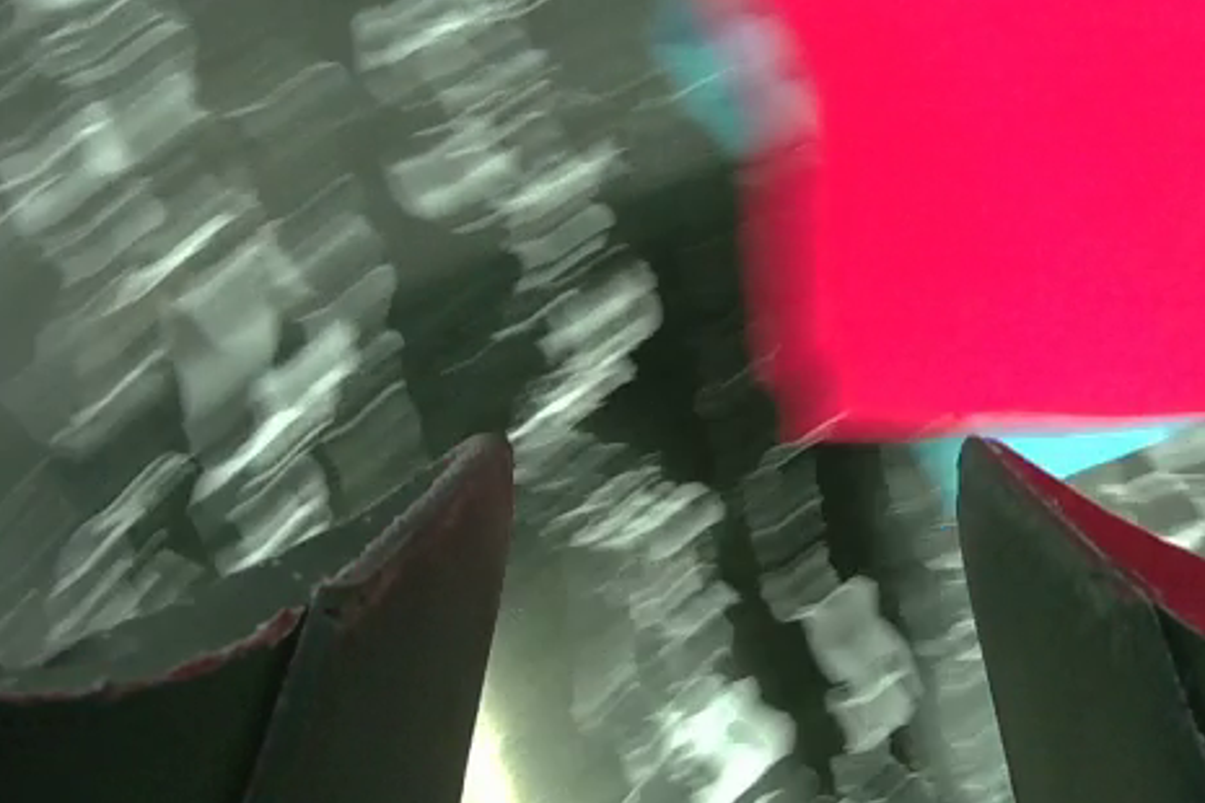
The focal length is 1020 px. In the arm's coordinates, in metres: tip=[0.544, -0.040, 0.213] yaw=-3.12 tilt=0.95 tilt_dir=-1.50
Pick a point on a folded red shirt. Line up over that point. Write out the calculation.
Folded red shirt: pixel (1149, 60)
Going straight down, the gripper lands at: (781, 429)
Offset right in the image: about 0.114 m
Offset up in the image: about 0.112 m
Image right, in the arm's axes = (cos(yaw), sin(yaw)) = (cos(-3.12), sin(-3.12)) = (-1.000, -0.022)
Image up, in the arm's axes = (-sin(yaw), cos(yaw)) = (0.022, -1.000)
Move = offset right * image right + offset up * image up = 0.114 * (-1.000, -0.022) + 0.112 * (0.022, -1.000) = (-0.112, -0.115) m
New position = tip + move = (0.544, -0.040) + (-0.112, -0.115) = (0.432, -0.155) m
Length of the move = sqrt((-0.112)^2 + (-0.115)^2) = 0.161 m
Lined up before the move (within 0.02 m)? 0.161 >= 0.02, so no
